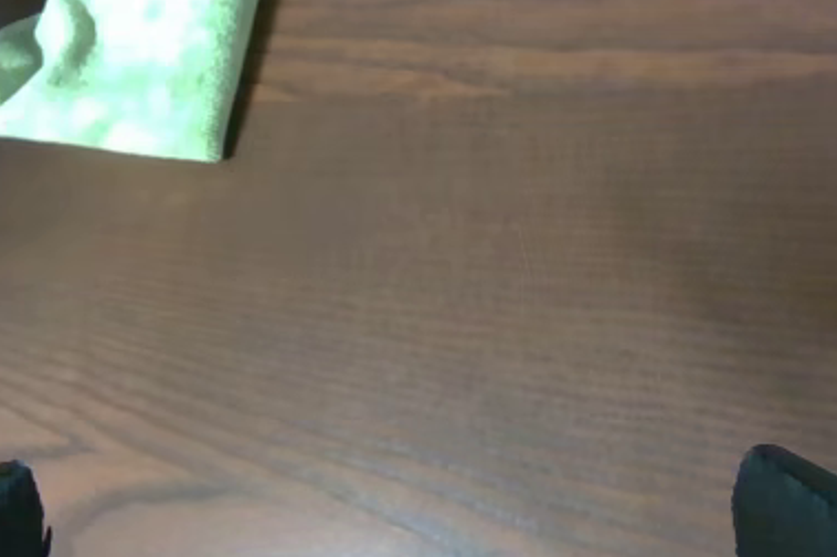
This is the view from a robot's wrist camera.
How far past the fingertips, in the pointing direction, is the cloth near 109,74? Reply in plain English. 29.9 cm forward.
For a straight-on approach to the cloth near 109,74, what lateral and vertical repositioning does the gripper need first? Reply in plain English. Shift it 13.7 cm left and 0.0 cm up.
